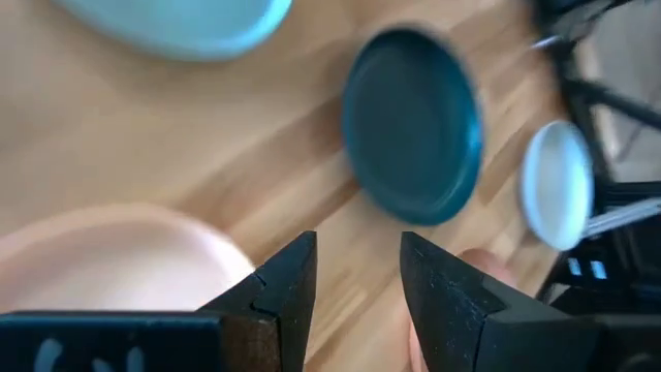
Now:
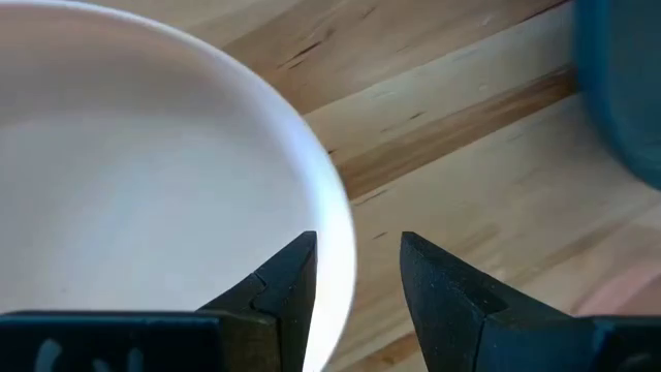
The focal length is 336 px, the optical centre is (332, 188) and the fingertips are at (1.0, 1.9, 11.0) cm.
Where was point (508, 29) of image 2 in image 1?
[318, 166]
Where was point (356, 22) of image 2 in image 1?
[243, 181]
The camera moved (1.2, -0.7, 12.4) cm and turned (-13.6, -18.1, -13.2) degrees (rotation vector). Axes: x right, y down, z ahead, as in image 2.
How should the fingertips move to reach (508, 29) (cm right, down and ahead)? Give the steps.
In image 1: (318, 166)
Lens distortion: small
Corrected for the turn = (318, 166) rotated by (13.6, 18.1, 13.2) degrees = (444, 91)
Parallax in x = 444 − 508 = -64 px
Pixels from centre = 444 − 332 = 112 px
Depth = (focal length × move right − pixels from centre × move ahead) / parallax = (336 × 1.2 − 112 × 12.4) / (-64) = (403.2 − 1388.8) / (-64) = -985.6 / (-64) = 15.4 cm
Right of the camera ≈ 8.2 cm
Down from the camera ≈ -7.4 cm
From the fingertips = (right, down, depth) − fingertips = (8.2, -7.4, 15.4) − (1.0, 1.9, 11.0) = (7.2, -9.3, 4.4) cm
Is that point where the fingertips would close? no
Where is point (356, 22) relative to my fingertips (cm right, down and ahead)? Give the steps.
In image 1: (243, 181)
Lens distortion: small
Corrected for the turn = (243, 181) rotated by (13.6, 18.1, 13.2) degrees = (363, 92)
Parallax in y = 92 − 22 = 70 px
Pixels from centre = 92 − 188 = -96 px
Depth = (focal length × move down − pixels from centre × move ahead) / parallax = (336 × (-0.7) − (-96) × 12.4) / 70 = (-235.2 − (-1190.4)) / 70 = 955.2 / 70 = 13.6 cm
Right of the camera = (x − centre x) × depth / focal length = (356 − 332) × 13.6 / 336 = 1.0 cm
Down from the camera = (y − centre y) × depth / focal length = (22 − 188) × 13.6 / 336 = -6.7 cm
From the fingertips = (right, down, depth) − fingertips = (1.0, -6.7, 13.6) − (1.0, 1.9, 11.0) = (0.0, -8.6, 2.6) cm
Is that point where the fingertips would close? no
